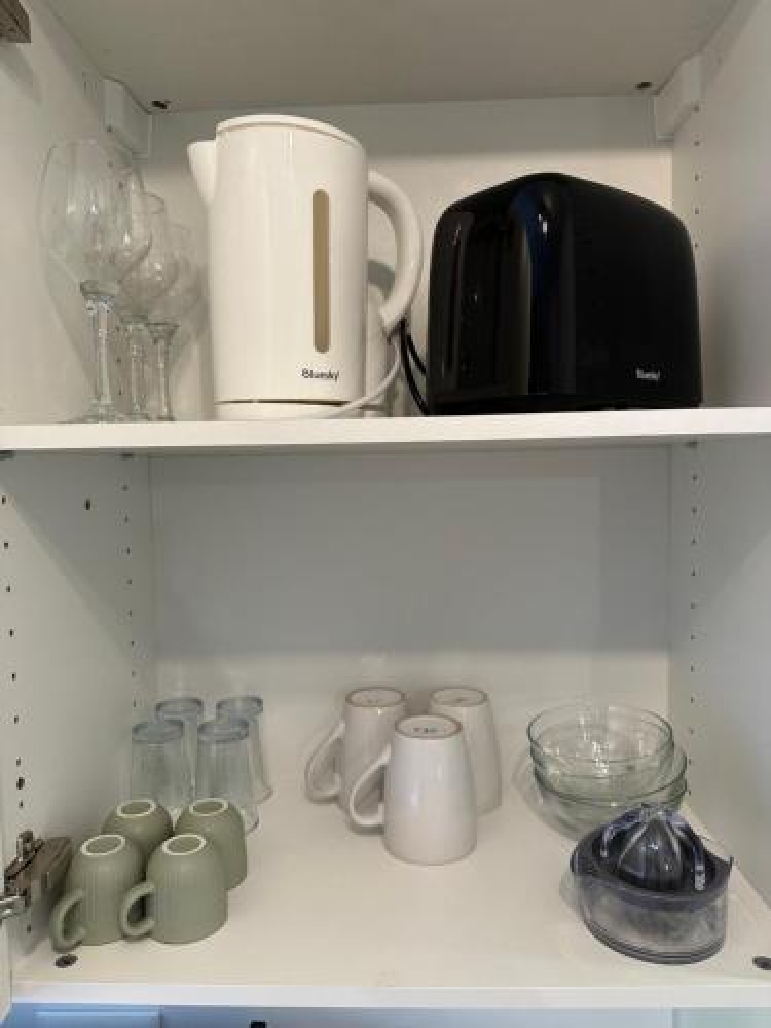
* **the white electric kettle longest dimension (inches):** 8
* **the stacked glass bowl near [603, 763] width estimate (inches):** 5
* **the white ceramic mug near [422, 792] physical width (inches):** 5
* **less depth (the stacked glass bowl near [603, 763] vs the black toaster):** black toaster
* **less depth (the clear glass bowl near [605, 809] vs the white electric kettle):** white electric kettle
